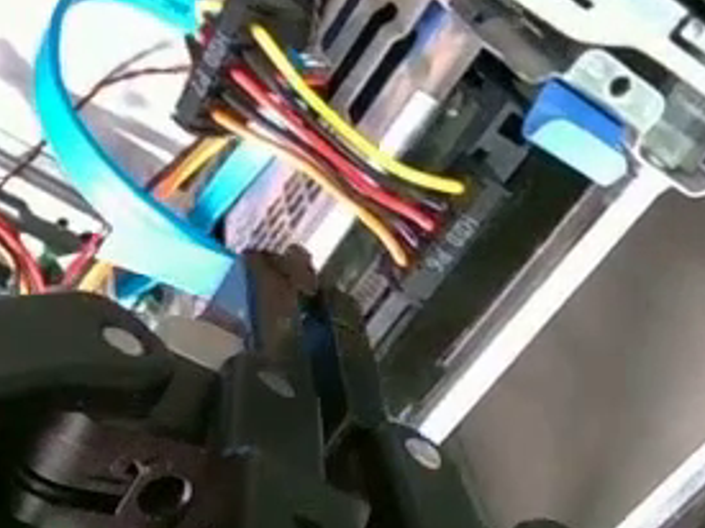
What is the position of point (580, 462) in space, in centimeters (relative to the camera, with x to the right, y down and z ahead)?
(5.6, 5.0, 25.8)

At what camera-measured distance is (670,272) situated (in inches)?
10.34

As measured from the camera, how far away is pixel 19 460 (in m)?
0.10

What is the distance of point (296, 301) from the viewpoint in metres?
0.15

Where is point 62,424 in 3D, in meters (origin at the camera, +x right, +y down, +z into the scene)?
(-0.030, 0.017, 0.103)

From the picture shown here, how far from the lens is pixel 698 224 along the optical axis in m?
0.26

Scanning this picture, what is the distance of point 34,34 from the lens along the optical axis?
12.04 inches

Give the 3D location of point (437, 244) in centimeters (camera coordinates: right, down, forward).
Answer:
(1.3, -0.3, 17.1)

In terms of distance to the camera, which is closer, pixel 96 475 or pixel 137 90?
pixel 96 475

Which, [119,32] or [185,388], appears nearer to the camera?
[185,388]

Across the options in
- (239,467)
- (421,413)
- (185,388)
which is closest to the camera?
(239,467)

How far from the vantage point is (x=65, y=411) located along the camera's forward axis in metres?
0.10

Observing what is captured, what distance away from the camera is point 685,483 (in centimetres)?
19.4

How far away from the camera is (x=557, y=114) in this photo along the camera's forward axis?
0.548 ft

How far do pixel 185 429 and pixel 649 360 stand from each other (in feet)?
0.55

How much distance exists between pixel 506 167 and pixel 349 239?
30 millimetres

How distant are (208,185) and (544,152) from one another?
106 millimetres

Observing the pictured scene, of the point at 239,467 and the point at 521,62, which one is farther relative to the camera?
the point at 521,62

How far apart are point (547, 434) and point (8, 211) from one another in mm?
180

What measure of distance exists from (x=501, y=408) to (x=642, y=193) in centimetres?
13.2

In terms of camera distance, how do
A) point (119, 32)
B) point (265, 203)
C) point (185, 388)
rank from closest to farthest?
1. point (185, 388)
2. point (265, 203)
3. point (119, 32)

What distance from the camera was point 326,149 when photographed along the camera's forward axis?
6.59 inches

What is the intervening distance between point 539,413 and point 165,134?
0.14 m
